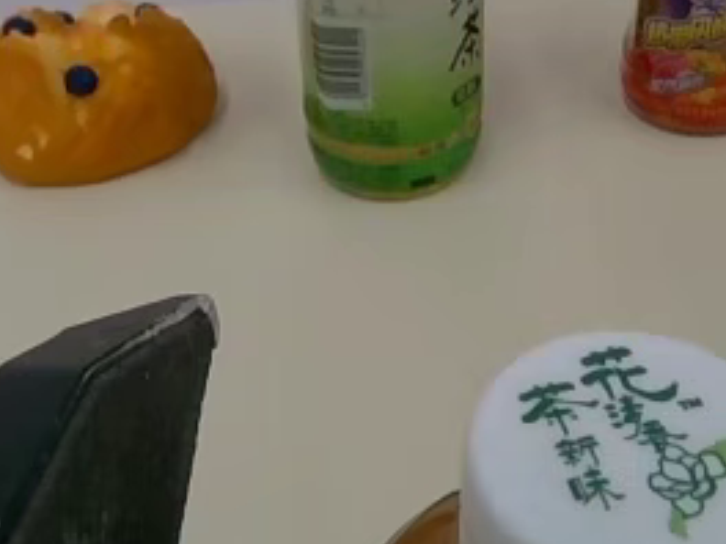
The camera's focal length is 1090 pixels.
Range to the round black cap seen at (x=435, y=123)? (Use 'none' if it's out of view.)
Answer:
none
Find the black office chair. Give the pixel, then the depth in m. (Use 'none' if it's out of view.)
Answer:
none
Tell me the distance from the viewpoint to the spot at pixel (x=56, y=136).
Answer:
The depth is 0.394 m.
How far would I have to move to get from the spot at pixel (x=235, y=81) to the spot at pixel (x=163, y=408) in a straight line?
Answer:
Roughly 0.379 m in a straight line.
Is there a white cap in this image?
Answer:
yes
